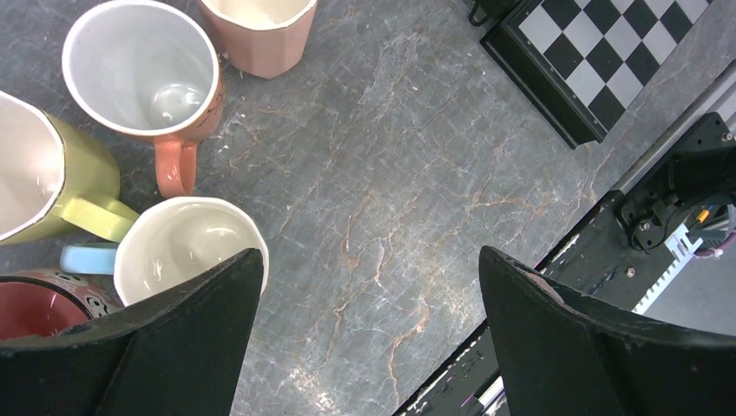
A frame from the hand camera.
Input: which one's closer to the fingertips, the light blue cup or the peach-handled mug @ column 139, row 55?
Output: light blue cup
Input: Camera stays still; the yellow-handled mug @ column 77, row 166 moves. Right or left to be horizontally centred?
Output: right
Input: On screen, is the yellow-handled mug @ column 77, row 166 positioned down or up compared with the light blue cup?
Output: up
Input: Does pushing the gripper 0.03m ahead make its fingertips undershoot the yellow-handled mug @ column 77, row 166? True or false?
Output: true
